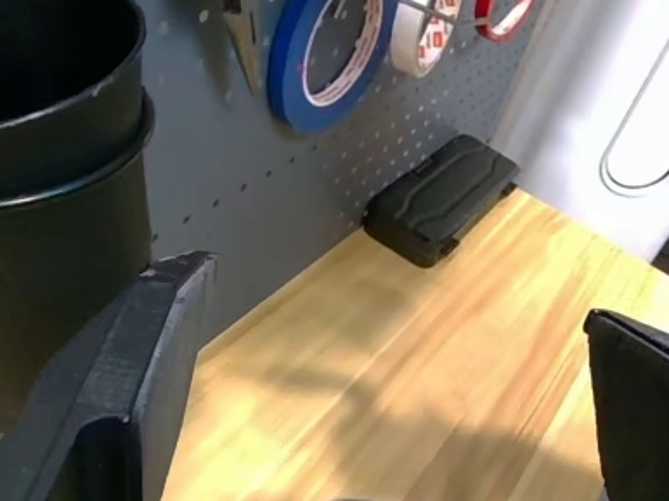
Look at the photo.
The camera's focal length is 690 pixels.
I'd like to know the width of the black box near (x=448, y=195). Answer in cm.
8 centimeters
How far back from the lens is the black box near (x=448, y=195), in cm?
68 centimeters
